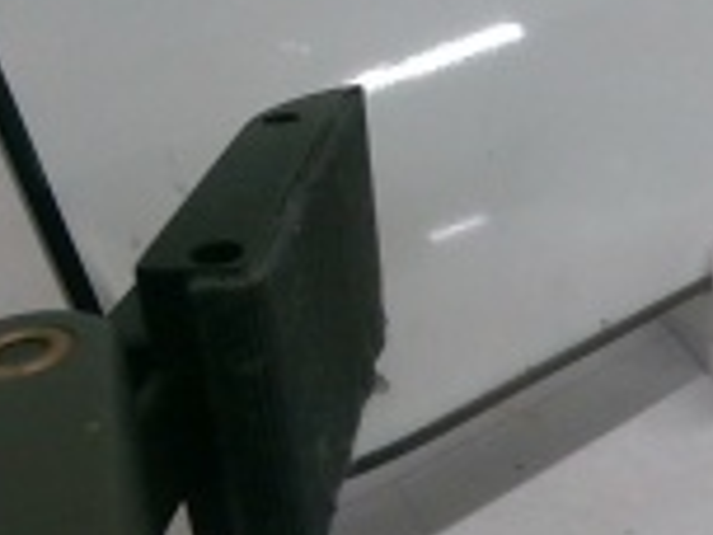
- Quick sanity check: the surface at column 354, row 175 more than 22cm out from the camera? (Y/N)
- N
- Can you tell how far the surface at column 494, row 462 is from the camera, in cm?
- about 20.5cm
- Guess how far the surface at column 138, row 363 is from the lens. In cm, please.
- about 8.7cm
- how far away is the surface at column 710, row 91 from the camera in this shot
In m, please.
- about 0.195m
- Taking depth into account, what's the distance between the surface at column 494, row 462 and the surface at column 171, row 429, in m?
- about 0.131m
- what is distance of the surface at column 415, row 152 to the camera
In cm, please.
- about 17.2cm
